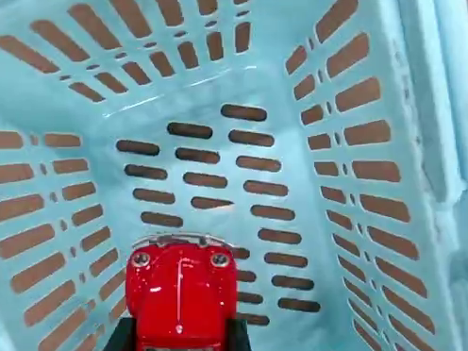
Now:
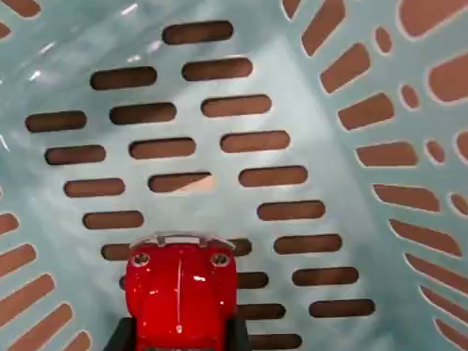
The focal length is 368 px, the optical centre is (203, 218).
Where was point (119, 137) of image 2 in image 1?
[178, 167]
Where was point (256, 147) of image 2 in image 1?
[265, 192]
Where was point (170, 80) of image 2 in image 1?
[220, 138]
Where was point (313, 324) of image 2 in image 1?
[279, 311]
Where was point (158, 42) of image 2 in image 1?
[217, 113]
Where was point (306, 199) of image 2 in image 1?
[290, 231]
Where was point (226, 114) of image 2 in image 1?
[251, 167]
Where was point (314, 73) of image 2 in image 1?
[311, 158]
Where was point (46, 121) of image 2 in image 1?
[131, 145]
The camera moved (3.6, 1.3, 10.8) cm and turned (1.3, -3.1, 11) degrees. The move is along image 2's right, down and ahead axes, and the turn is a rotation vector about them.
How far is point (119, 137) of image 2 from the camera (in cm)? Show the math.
Match in image 1: (178, 167)
Lens distortion: small
Corrected for the turn = (178, 167) rotated by (-1.3, 3.1, -11) degrees = (189, 179)
Parallax in x = 189 - 119 = 70 px
Pixels from centre = 189 - 203 = -14 px
Depth = (focal length · move right - pixels from centre · move ahead) / parallax = (368 · 3.6 - (-14) · 10.8) / 70 = (1324.8 - (-151.2)) / 70 = 1476 / 70 = 21.1 cm
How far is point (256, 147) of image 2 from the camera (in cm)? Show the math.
Match in image 1: (265, 192)
Lens distortion: small
Corrected for the turn = (265, 192) rotated by (-1.3, 3.1, -11) degrees = (280, 187)
Parallax in y = 187 - 147 = 40 px
Pixels from centre = 187 - 218 = -31 px
Depth = (focal length · move down - pixels from centre · move ahead) / parallax = (368 · 1.3 - (-31) · 10.8) / 40 = (478.4 - (-334.8)) / 40 = 813.2 / 40 = 20.3 cm
